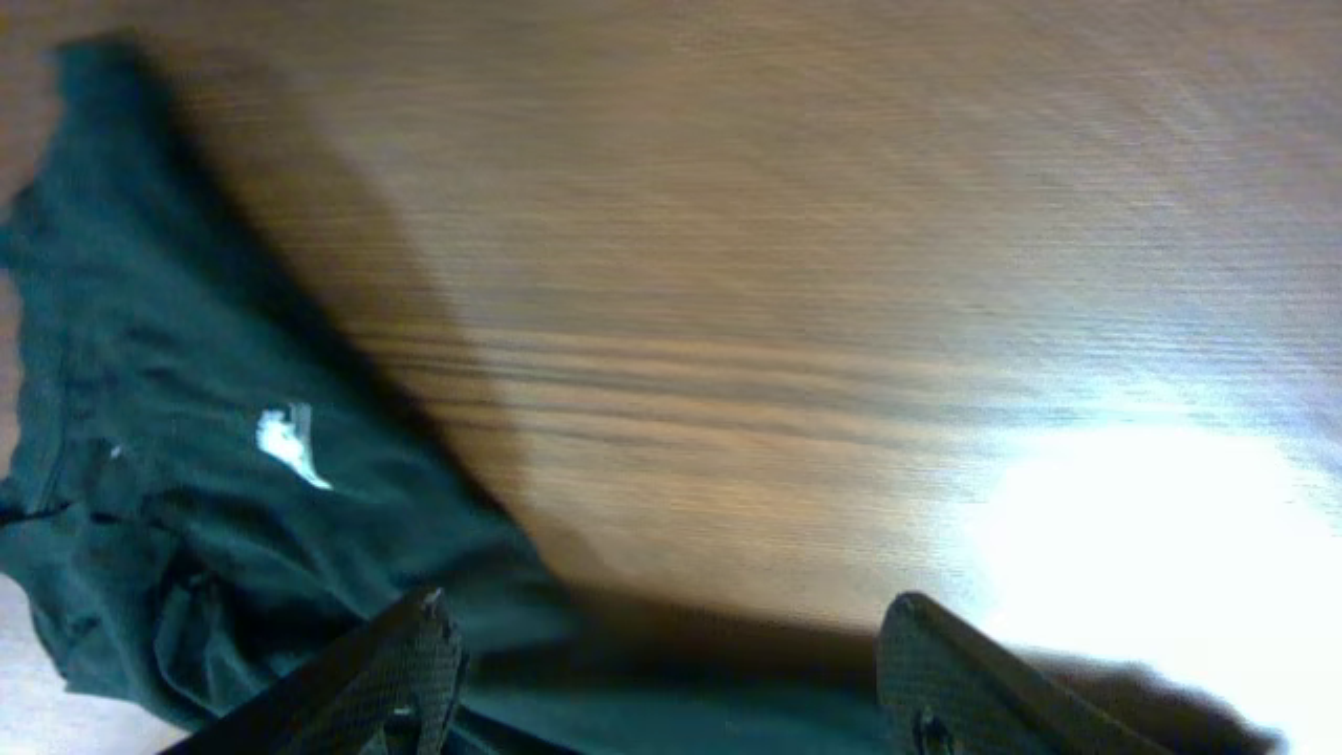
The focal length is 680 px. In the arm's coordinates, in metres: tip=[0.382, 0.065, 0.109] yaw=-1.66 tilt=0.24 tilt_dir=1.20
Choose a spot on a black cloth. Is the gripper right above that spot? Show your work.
Black cloth: at (202, 556)
Where the gripper would land: (757, 356)
Error right in the image ≈ -0.230 m
Error up in the image ≈ -0.110 m
Image right, in the arm's axes = (cos(yaw), sin(yaw)) = (cos(-1.66), sin(-1.66)) = (-0.089, -0.996)
Image up, in the arm's axes = (-sin(yaw), cos(yaw)) = (0.996, -0.089)
Move = error right × image right + error up × image up = -0.230 × (-0.089, -0.996) + (-0.110) × (0.996, -0.089) = (-0.089, 0.239) m
Target = tip + move = (0.382, 0.065) + (-0.089, 0.239) = (0.293, 0.304) m
Length of the move = √((-0.089)² + 0.239²) = 0.255 m
Lined up (within 0.02 m)? 0.255 ≥ 0.02, so no
